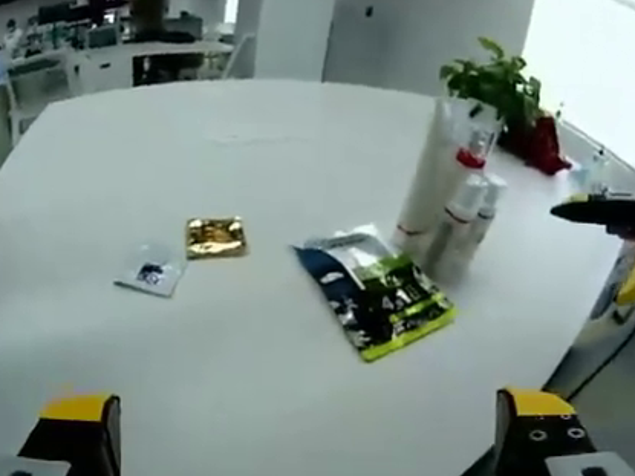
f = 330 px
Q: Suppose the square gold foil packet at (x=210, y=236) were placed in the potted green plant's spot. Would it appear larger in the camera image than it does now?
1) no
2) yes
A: 1) no
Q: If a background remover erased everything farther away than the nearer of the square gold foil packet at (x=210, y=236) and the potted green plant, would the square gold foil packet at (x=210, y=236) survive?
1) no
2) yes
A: 2) yes
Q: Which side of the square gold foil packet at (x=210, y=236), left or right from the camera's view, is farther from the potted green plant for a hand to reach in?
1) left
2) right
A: 1) left
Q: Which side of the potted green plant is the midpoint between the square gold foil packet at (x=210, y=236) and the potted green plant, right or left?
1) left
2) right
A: 1) left
